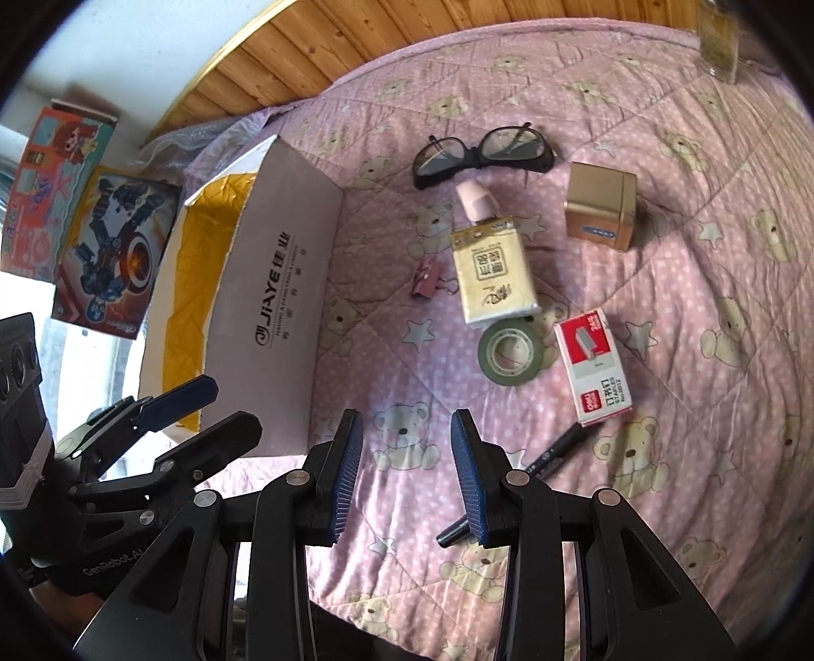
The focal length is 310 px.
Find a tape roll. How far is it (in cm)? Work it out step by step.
Location: (510, 347)
Endpoints: (511, 319), (511, 385)
Span in pixels = 385 − 319 = 66 px
Actual span ≈ 4.8 cm
Depth = focal length × actual span / span in pixels = 310 × 4.8 / 66 = 22.5 cm
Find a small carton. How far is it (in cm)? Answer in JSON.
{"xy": [589, 352], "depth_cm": 18.0}
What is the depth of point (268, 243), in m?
0.25
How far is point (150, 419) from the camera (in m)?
0.14
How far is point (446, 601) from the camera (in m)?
0.19
